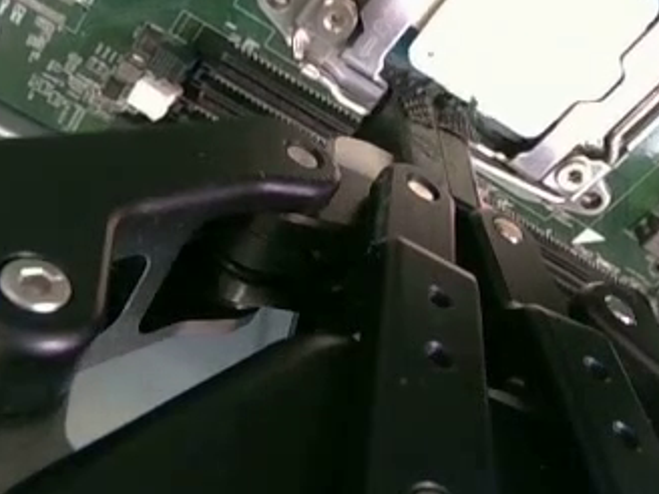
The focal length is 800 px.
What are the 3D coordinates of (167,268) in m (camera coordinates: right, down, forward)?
(-0.020, 0.002, 0.098)

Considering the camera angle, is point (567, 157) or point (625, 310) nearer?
point (625, 310)

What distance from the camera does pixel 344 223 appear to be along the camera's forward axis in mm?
113

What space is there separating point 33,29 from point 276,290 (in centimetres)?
10.8

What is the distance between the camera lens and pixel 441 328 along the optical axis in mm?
88

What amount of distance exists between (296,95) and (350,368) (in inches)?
4.37

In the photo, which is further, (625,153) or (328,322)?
(625,153)

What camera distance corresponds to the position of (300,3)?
171 mm

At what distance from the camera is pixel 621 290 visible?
0.404 feet

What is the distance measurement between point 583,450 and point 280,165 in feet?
0.17

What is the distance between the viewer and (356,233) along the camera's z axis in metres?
0.11

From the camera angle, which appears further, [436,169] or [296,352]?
[436,169]

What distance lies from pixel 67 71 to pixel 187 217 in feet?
0.36

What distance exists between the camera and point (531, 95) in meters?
0.17

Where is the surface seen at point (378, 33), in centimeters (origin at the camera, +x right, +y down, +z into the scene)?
(1.1, -4.6, 16.8)

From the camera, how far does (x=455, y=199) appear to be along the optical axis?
127mm

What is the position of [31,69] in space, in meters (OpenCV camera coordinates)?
(-0.070, -0.042, 0.187)

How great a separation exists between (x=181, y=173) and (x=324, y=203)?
0.077ft

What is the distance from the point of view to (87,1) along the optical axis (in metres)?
0.18

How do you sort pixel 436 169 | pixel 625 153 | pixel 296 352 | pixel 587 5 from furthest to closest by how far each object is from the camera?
pixel 625 153, pixel 587 5, pixel 436 169, pixel 296 352

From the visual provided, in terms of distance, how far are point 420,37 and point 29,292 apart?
0.384 ft

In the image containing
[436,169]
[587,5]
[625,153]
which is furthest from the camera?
[625,153]

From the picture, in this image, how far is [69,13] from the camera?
0.18 m
